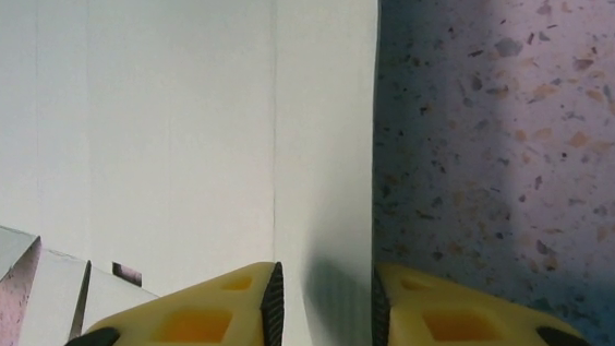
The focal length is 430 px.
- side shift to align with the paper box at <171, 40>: Left 0.051 m.
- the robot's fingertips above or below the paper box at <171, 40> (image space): Below.
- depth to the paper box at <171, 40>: 0.143 m.
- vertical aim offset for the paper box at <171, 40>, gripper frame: Up 0.034 m.
